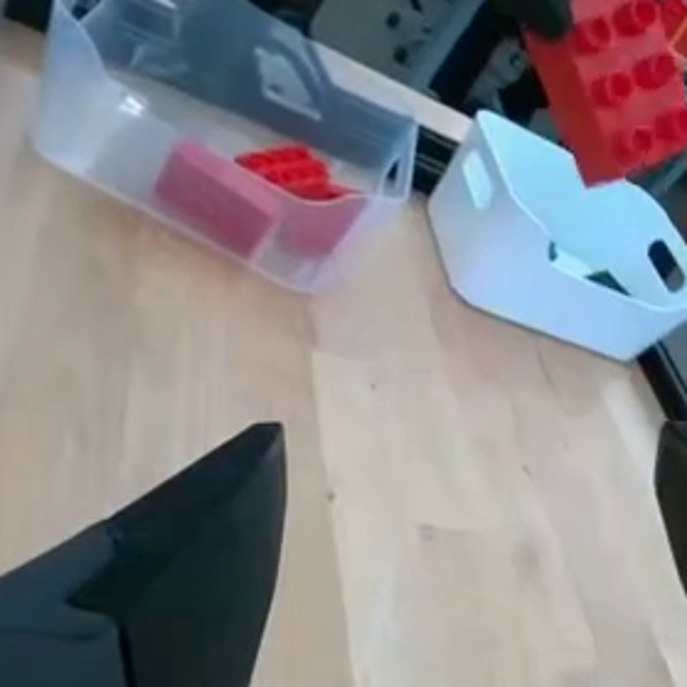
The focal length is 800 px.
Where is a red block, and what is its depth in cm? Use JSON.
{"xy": [611, 75], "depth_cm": 20.6}
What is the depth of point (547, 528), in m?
0.41
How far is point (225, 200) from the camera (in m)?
0.40
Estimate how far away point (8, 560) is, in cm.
25.0
